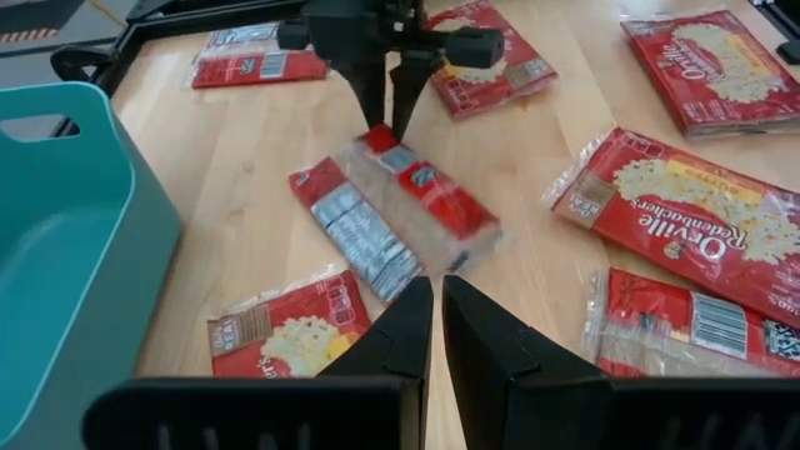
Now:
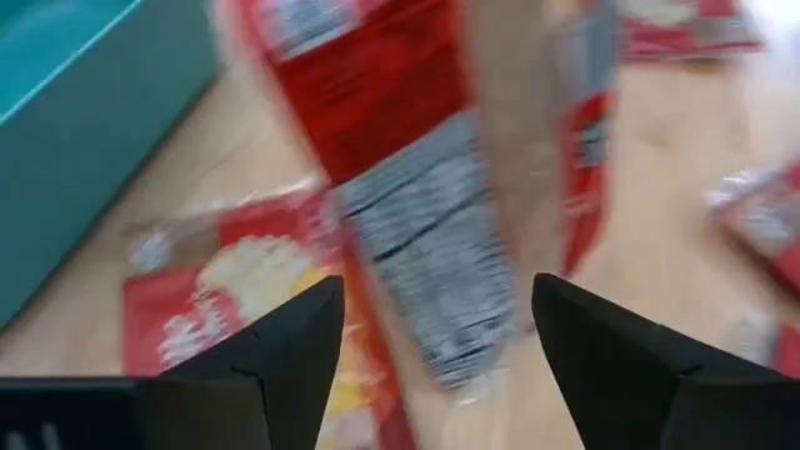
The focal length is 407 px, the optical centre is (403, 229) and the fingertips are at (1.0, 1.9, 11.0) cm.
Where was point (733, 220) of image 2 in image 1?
[563, 209]
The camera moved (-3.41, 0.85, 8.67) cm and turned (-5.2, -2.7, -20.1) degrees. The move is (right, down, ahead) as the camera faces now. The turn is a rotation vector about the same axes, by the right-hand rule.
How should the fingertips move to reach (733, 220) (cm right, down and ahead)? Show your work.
Match in image 1: (563, 209)
Lens distortion: small
With the camera's turn undone = (563, 209) rotated by (5.2, 2.7, 20.1) degrees = (589, 233)
Parallax in x = 589 - 733 = -144 px
Pixels from centre = 589 - 403 = 186 px
Depth = (focal length × move right - pixels from centre × move ahead) / parallax = (407 × (-3.41) - 186 × 8.67) / (-144) = (-1387.87 - 1612.62) / (-144) = -3000.49 / (-144) = 20.8 cm
Right of the camera ≈ 17.1 cm
Down from the camera ≈ -0.5 cm
From the fingertips = (right, down, depth) - fingertips = (17.1, -0.5, 20.8) - (1.0, 1.9, 11.0) = (16.1, -2.4, 9.8) cm
Is that point where the fingertips would close? no
